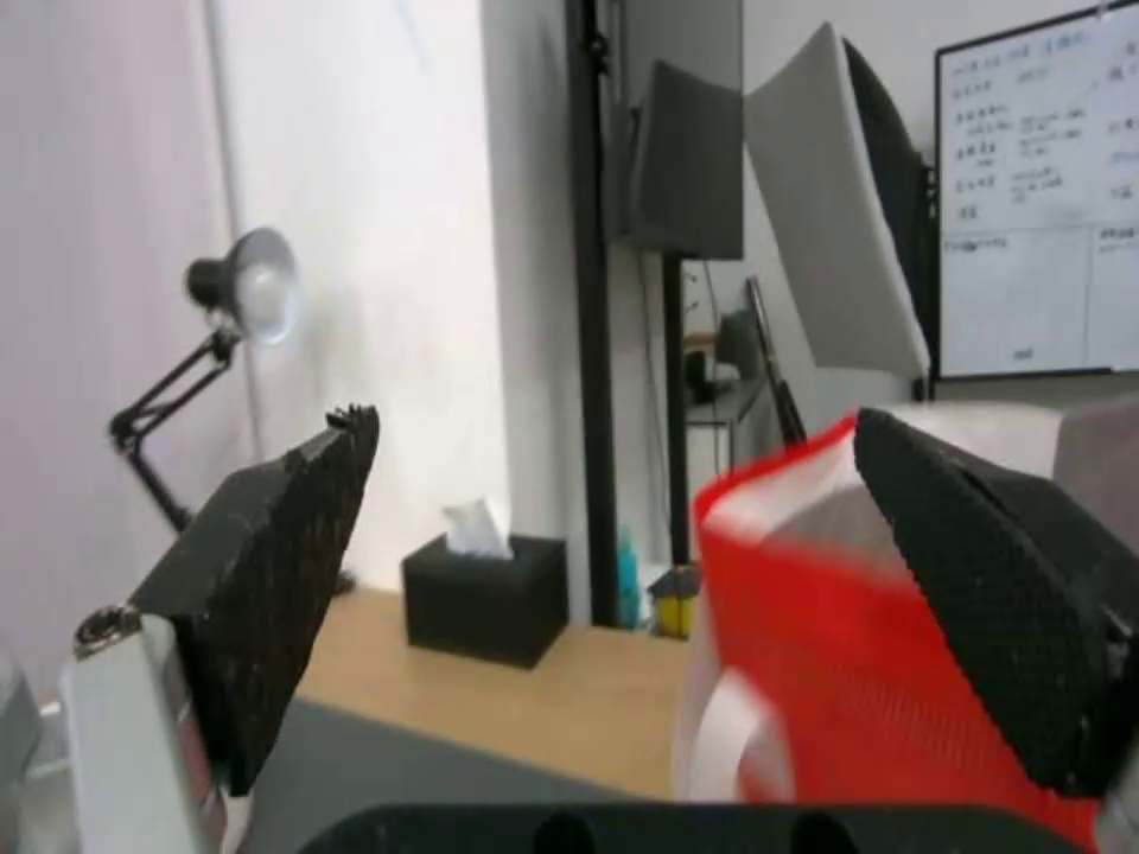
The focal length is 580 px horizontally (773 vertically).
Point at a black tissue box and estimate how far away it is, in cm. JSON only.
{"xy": [492, 609], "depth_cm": 74.4}
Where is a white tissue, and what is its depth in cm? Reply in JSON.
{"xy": [481, 523], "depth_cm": 79.4}
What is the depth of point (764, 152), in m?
1.665
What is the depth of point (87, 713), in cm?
6.4
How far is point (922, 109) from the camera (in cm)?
239.4
